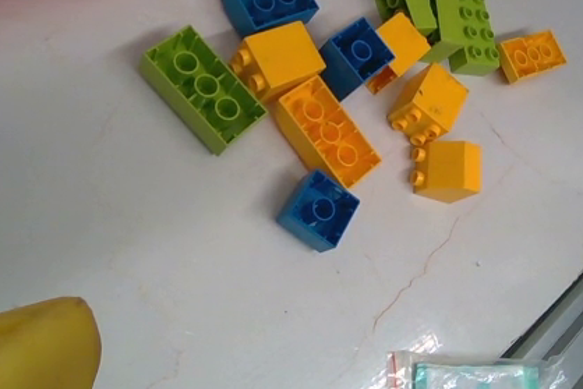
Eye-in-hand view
<question>The small blue brick at pixel (318, 212) doesn't move. Which way, right or left, does the long lime green brick at pixel (184, 71) need to travel in the image to reach it?</question>
<answer>right</answer>
<question>For grasp planning: is the width of the orange-yellow brick at pixel (318, 127) less than 1.4 cm? (Y/N)</question>
<answer>N</answer>
<question>To place the long lime green brick at pixel (184, 71) at the orange-yellow brick at pixel (318, 127), which direction across the image would it travel, left or right?</question>
<answer>right</answer>
<question>Would you say the long lime green brick at pixel (184, 71) is wider than 8 cm? (Y/N)</question>
<answer>N</answer>
<question>If the small blue brick at pixel (318, 212) is your reference, is the orange-yellow brick at pixel (318, 127) up or down in this image?</question>
<answer>up</answer>
<question>Picture-wise, does getting the long lime green brick at pixel (184, 71) to the small blue brick at pixel (318, 212) require moving it down or up?</question>
<answer>down</answer>
